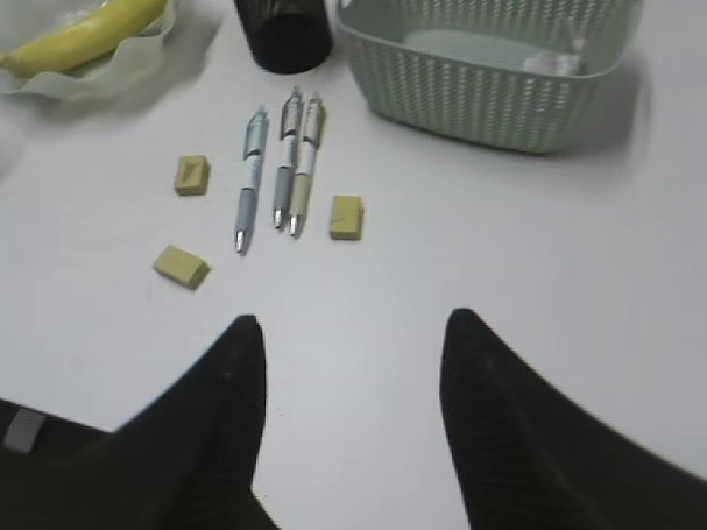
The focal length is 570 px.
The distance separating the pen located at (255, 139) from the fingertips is 14.2 in.
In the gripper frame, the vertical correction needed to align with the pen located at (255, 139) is 1.7 in down.
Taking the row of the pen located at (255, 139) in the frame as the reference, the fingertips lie below it.
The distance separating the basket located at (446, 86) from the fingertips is 12.0 in.
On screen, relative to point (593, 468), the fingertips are higher.
